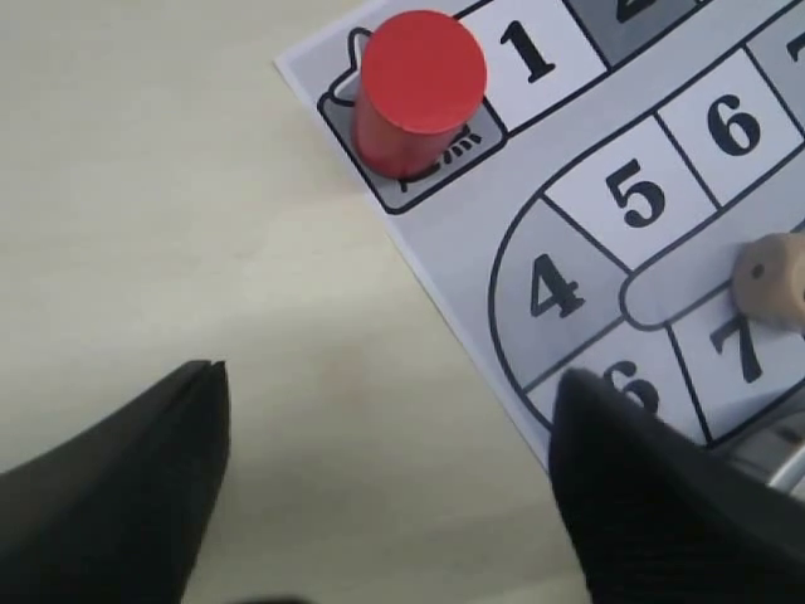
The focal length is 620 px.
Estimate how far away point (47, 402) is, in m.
0.194
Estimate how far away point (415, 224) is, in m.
0.215
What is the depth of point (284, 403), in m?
0.204
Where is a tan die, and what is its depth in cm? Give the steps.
Position in the image: (771, 277)
Edge pixels: (767, 235), (767, 327)
Span in pixels = 327 - 235 = 92 px
Real span ~ 3.2 cm
Depth = focal length * real span / span in pixels = 620 * 3.2 / 92 = 21.6 cm
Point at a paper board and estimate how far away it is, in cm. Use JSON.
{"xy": [654, 190], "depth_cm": 22.8}
